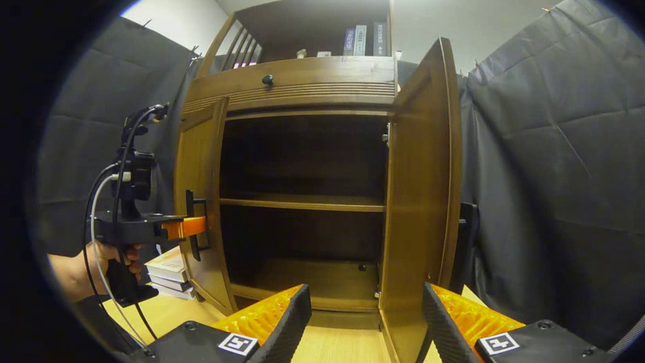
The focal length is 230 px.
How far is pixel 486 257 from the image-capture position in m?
0.768

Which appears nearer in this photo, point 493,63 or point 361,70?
point 361,70

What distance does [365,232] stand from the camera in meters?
0.796

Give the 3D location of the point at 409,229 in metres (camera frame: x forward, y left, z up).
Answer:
(0.262, -0.110, -0.069)

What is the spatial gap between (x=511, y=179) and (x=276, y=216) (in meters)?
0.988

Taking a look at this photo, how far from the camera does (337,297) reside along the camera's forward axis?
50.0 cm

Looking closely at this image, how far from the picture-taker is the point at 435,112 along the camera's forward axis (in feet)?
0.589

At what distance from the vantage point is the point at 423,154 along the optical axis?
0.216 metres

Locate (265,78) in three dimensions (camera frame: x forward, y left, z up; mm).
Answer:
(439, 138, 256)

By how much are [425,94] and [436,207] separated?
13.7 centimetres

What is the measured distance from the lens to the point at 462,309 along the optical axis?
85 millimetres

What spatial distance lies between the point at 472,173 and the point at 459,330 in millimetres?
1159

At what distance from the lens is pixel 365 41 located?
1.862 ft

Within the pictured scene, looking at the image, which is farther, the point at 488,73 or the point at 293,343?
the point at 488,73

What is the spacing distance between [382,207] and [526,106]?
83.2 cm

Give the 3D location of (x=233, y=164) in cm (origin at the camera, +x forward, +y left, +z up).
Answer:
(78.7, 33.4, 7.4)

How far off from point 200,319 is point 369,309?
45.6 centimetres

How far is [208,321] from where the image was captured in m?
0.418

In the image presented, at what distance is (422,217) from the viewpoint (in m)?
0.213

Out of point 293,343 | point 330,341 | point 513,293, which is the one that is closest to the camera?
point 293,343

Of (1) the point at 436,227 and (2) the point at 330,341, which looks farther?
(2) the point at 330,341

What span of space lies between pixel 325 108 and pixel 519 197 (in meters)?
0.841

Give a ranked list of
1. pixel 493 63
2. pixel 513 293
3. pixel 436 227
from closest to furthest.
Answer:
1. pixel 436 227
2. pixel 513 293
3. pixel 493 63
